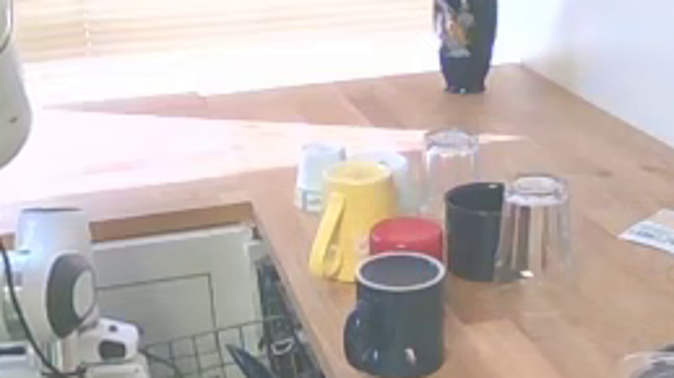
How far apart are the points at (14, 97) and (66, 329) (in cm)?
27.4
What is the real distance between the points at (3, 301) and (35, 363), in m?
0.139
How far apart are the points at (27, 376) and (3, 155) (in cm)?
34.8
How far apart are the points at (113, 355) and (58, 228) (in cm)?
16.0
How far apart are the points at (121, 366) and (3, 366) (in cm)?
13.2
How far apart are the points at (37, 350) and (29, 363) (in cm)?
2.3
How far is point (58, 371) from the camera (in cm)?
115.3
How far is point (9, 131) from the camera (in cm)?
88.6
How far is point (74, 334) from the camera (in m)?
1.129
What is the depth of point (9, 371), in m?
1.153
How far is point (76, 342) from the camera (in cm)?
113.0
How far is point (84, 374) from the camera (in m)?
1.162
